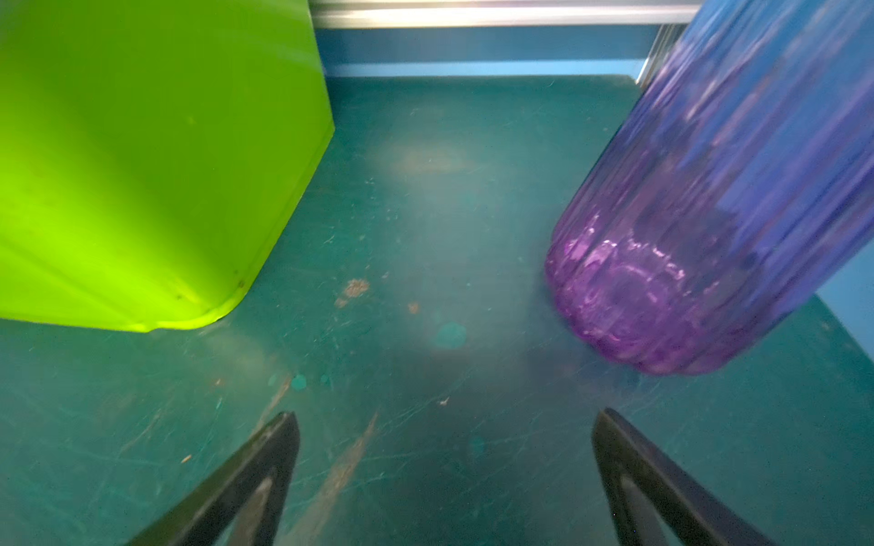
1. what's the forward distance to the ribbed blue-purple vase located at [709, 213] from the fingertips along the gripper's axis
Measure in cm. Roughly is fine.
3 cm
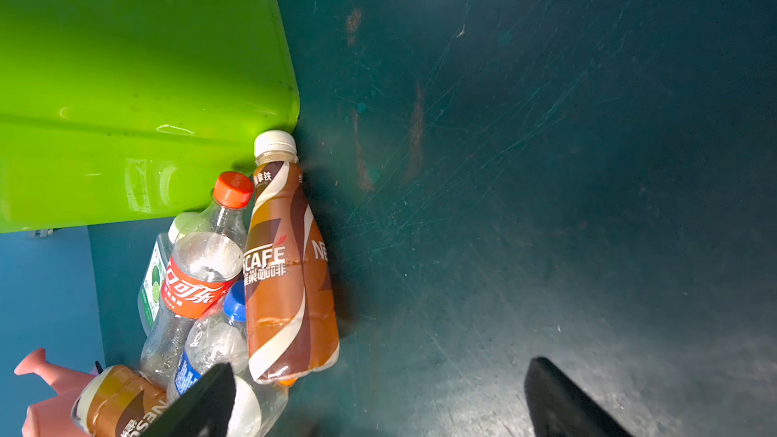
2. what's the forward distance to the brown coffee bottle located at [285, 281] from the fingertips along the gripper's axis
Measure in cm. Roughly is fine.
9 cm
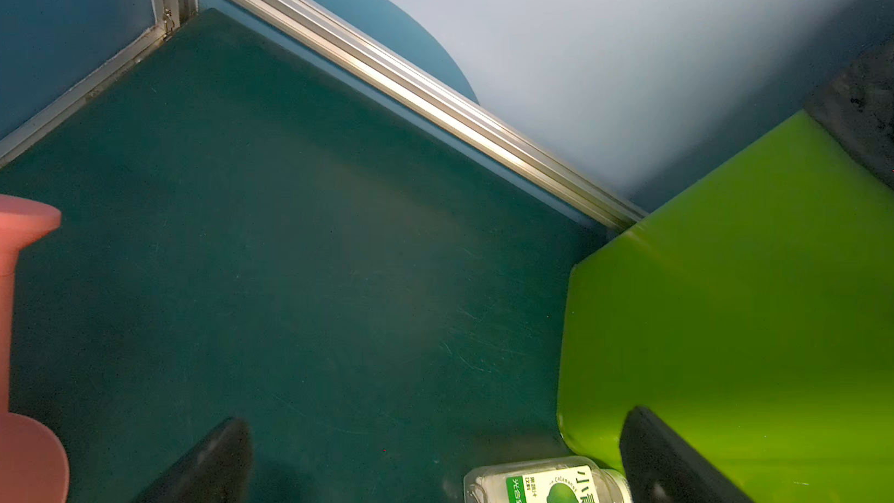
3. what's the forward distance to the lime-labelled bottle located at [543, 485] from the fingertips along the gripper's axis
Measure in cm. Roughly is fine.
11 cm
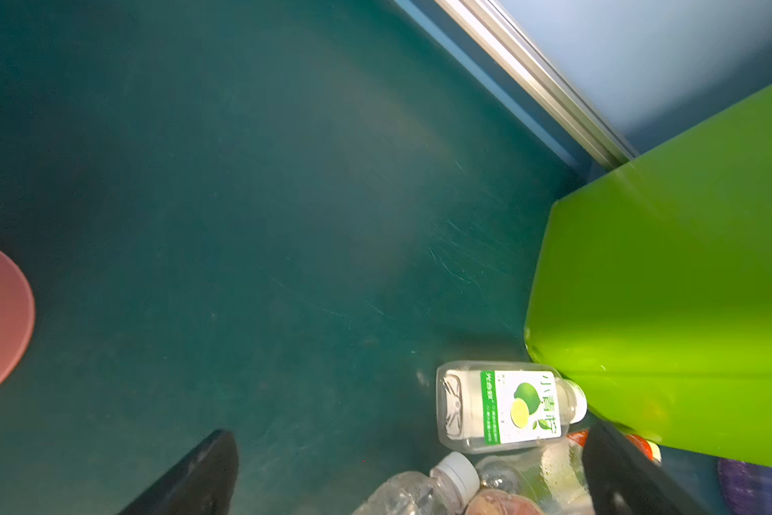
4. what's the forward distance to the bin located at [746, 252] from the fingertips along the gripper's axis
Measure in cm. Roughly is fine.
14 cm
